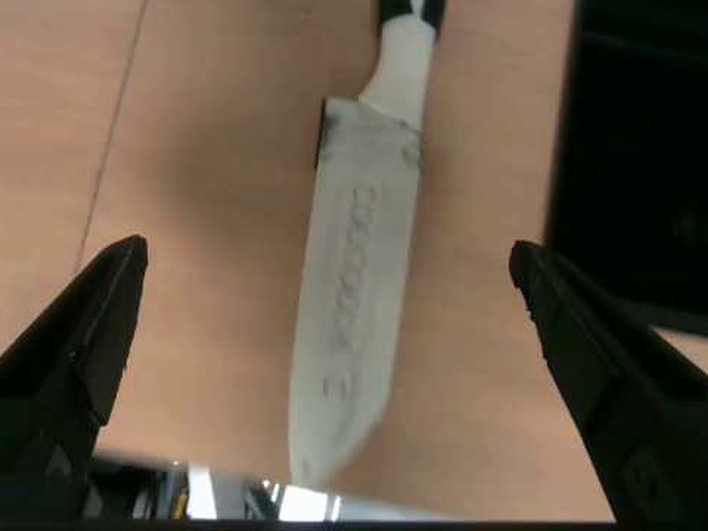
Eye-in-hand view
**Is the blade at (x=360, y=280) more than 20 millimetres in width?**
Yep.

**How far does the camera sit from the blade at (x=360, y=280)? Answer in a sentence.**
The distance between the camera and the blade at (x=360, y=280) comes out to 191 millimetres.

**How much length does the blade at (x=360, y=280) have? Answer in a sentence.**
The longest measurement of the blade at (x=360, y=280) is around 147 millimetres.

